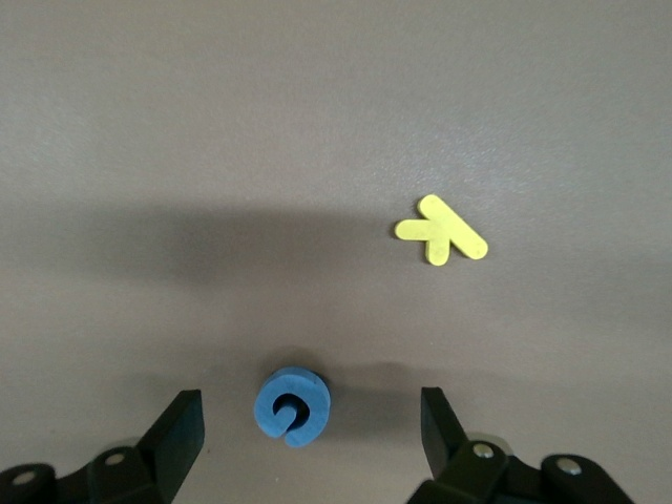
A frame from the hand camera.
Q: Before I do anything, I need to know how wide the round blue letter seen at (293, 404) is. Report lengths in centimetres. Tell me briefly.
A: Roughly 3.2 cm.
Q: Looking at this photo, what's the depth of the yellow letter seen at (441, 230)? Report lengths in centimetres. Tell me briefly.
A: About 16.1 cm from the camera.
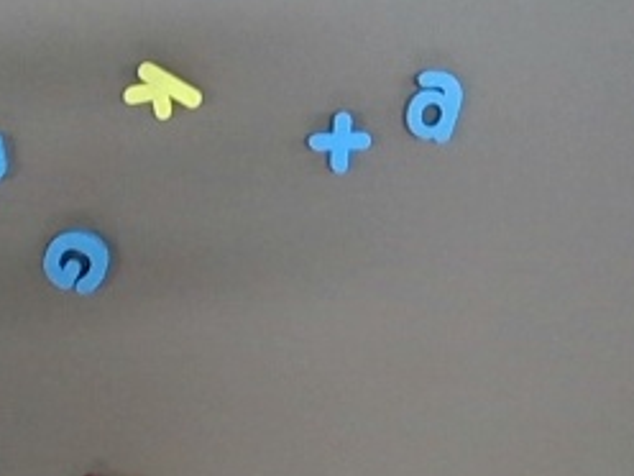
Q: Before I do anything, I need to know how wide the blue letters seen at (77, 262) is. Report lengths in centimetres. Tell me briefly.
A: Roughly 3.4 cm.
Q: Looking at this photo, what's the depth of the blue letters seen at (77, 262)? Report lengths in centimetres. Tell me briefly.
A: About 50.1 cm from the camera.
